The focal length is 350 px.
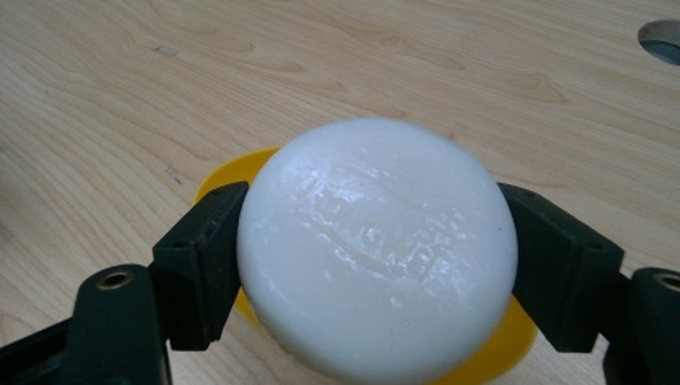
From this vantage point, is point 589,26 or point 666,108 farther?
point 589,26

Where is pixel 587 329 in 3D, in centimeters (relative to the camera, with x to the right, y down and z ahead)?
(5.0, 2.8, 7.0)

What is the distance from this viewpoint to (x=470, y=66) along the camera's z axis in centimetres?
23.7

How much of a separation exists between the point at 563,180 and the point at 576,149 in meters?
0.024

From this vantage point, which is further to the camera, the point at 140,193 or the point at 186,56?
the point at 186,56

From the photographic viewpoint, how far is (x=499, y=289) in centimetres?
7.1

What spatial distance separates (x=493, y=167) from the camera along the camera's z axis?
0.196m

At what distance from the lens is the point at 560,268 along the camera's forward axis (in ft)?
0.235

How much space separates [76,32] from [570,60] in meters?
0.392

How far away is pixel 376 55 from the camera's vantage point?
251 millimetres

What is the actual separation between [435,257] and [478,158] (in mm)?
146

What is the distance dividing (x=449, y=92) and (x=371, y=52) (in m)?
0.066

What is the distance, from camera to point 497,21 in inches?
10.16

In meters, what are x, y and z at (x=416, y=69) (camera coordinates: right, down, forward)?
(0.053, -0.084, 0.240)

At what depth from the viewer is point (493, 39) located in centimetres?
24.9

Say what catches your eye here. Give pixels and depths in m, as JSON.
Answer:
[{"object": "round white soap-like disc", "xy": [377, 247], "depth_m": 0.071}, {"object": "small yellow dish", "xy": [228, 172], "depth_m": 0.143}]

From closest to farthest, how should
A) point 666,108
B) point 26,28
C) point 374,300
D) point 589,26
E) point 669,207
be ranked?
1. point 374,300
2. point 669,207
3. point 666,108
4. point 589,26
5. point 26,28

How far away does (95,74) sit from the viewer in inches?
10.57
